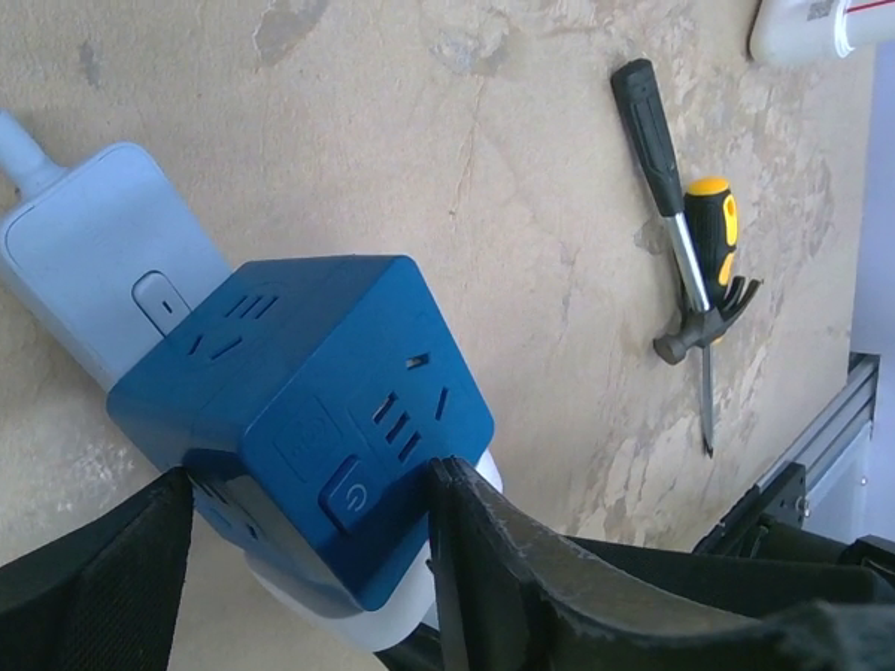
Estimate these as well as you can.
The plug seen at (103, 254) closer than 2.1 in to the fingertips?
No.
